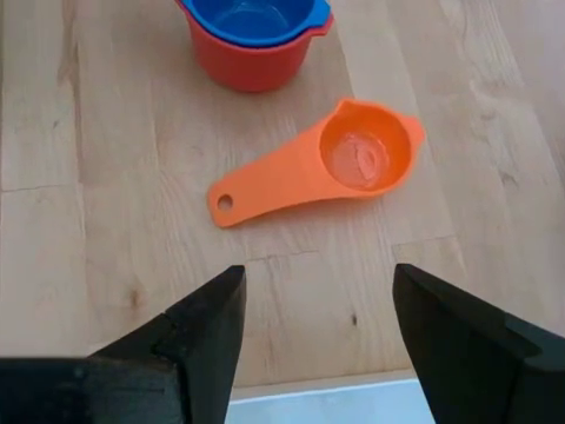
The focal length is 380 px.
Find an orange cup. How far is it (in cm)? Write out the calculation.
Location: (346, 160)
Edges: (225, 175), (424, 135)
Apparent span = √((424 − 225)² + (175 − 135)²) = 203 px
Physical span ≈ 12.4 cm
Depth = focal length × physical span / apparent span = 380 × 12.4 / 203 = 23.2 cm
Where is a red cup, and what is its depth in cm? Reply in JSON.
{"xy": [250, 70], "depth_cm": 23.3}
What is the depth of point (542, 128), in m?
0.283
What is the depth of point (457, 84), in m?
0.286
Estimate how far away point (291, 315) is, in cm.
22.6
